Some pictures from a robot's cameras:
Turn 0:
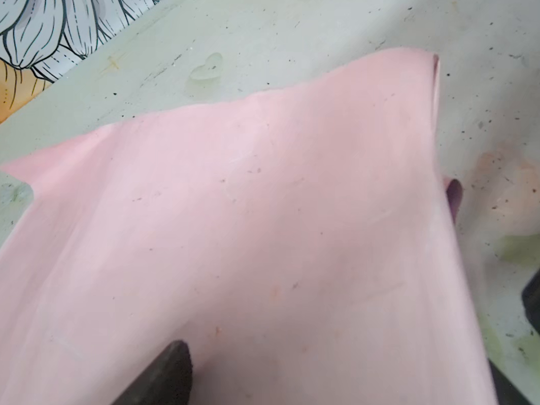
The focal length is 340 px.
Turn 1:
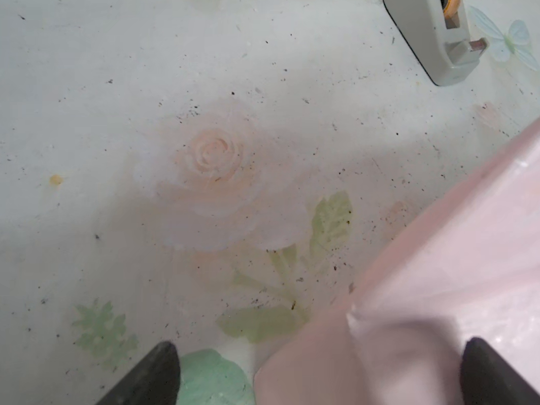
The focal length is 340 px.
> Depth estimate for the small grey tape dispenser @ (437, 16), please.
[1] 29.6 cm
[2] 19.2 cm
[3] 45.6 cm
[1] 29.6 cm
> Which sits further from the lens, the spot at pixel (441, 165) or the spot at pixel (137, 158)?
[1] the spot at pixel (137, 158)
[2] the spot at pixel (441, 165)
[2] the spot at pixel (441, 165)
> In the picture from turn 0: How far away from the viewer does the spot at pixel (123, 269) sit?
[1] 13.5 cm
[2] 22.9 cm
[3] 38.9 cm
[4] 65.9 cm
[1] 13.5 cm
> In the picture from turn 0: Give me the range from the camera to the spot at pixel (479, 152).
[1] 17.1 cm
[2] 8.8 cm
[1] 17.1 cm
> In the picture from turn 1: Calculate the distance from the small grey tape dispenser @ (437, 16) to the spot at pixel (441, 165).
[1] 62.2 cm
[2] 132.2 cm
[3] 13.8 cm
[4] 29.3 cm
[3] 13.8 cm
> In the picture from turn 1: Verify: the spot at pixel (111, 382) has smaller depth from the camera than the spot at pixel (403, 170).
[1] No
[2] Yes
[2] Yes
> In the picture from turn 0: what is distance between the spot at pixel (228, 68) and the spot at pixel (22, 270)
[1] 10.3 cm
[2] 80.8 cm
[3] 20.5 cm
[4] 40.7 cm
[3] 20.5 cm
